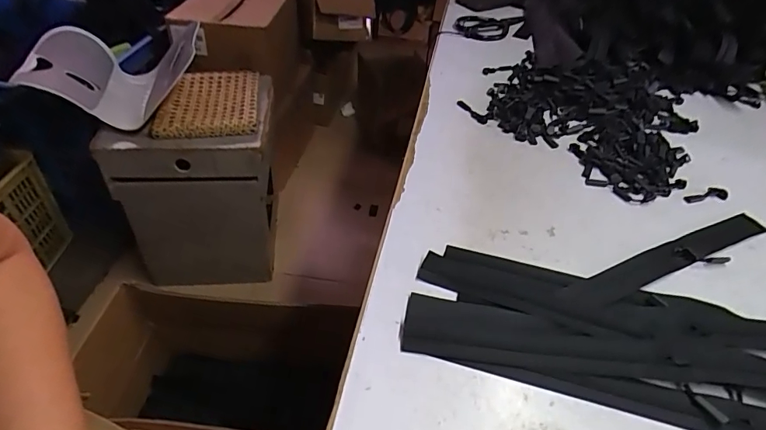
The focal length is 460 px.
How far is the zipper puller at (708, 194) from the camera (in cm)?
55.1
